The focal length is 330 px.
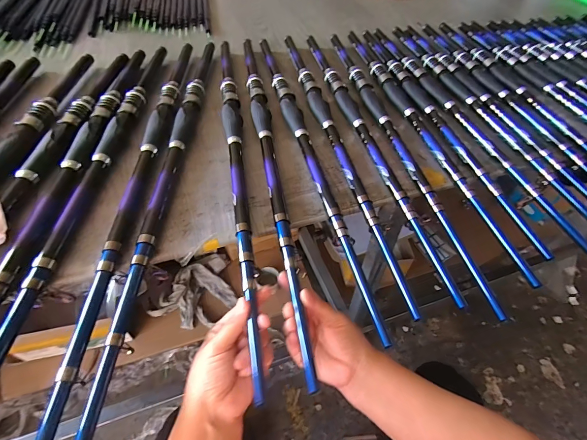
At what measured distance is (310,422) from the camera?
3.190ft

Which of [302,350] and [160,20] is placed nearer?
[302,350]

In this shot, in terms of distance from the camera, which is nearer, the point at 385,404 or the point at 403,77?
the point at 385,404

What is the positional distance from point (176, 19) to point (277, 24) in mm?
242

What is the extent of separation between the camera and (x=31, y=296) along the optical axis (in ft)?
1.171

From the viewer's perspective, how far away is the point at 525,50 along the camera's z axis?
0.786 metres

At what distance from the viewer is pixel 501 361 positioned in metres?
1.094

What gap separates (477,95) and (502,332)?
922 millimetres

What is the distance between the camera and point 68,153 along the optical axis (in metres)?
0.473

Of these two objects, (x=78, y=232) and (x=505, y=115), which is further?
(x=505, y=115)

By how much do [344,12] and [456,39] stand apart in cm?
31.1

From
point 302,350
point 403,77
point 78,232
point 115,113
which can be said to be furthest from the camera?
point 403,77

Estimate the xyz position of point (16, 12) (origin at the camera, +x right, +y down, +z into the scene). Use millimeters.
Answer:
(-601, -453, 772)

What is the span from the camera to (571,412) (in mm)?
995

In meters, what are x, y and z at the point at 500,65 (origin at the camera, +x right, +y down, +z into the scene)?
(0.475, -0.355, 0.733)

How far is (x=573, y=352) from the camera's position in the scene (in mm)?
1123

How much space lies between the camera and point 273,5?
0.939 metres

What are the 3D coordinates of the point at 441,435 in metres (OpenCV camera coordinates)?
(0.144, 0.208, 0.313)

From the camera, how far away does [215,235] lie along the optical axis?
0.416 meters

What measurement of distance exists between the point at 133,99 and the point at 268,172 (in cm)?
28.3

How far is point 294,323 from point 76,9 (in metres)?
0.894

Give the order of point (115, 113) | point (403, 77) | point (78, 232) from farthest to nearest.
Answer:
point (403, 77) > point (115, 113) > point (78, 232)

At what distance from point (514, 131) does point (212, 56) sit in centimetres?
59.7
